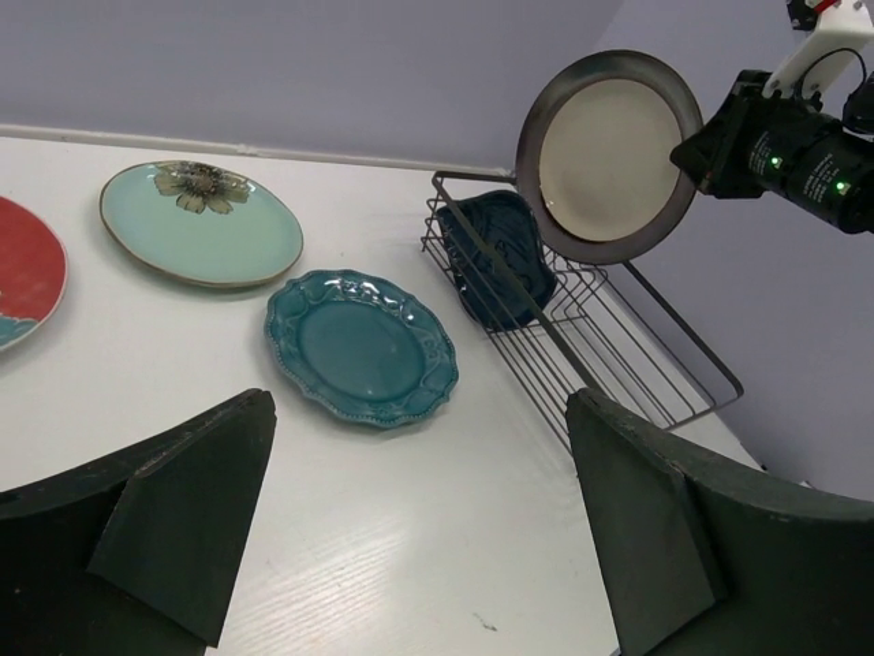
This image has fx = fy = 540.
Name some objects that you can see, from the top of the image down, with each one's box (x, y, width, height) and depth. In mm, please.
light green plate: [100, 161, 203, 126]; 568 mm
metal wire dish rack: [422, 172, 322, 278]; 815 mm
red plate: [0, 198, 67, 152]; 440 mm
teal scalloped plate: [265, 271, 194, 157]; 556 mm

